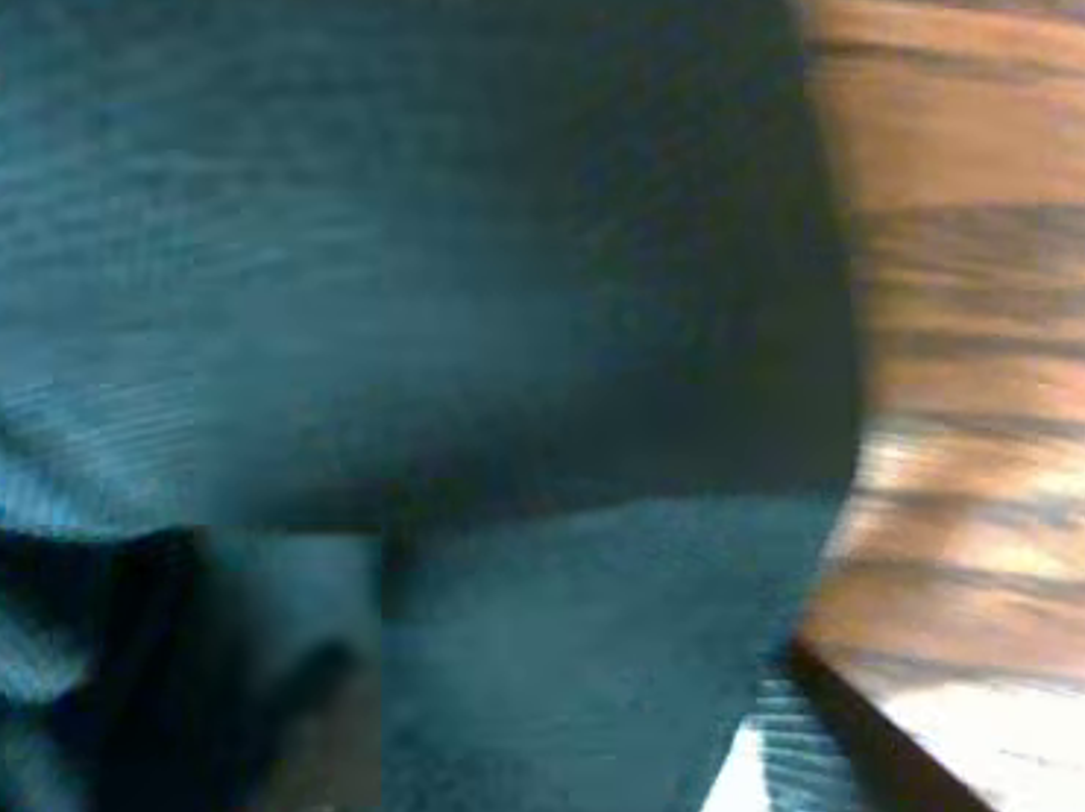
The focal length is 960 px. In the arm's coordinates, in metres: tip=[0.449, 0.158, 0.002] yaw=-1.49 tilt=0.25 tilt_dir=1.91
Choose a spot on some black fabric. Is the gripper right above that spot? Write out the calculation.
Black fabric: pixel (218, 171)
Going straight down, the gripper lands at: (558, 693)
Error right in the image ≈ -0.023 m
Error up in the image ≈ 0.055 m
Image right, in the arm's axes = (cos(yaw), sin(yaw)) = (cos(-1.49), sin(-1.49)) = (0.081, -0.997)
Image up, in the arm's axes = (-sin(yaw), cos(yaw)) = (0.997, 0.081)
Move = error right * image right + error up * image up = -0.023 * (0.081, -0.997) + 0.055 * (0.997, 0.081) = (0.053, 0.027) m
Target = tip + move = (0.449, 0.158) + (0.053, 0.027) = (0.502, 0.185) m
Distance to move = sqrt(0.053^2 + 0.027^2) = 0.059 m
Lined up (within 0.02 m)? 0.059 >= 0.02, so no
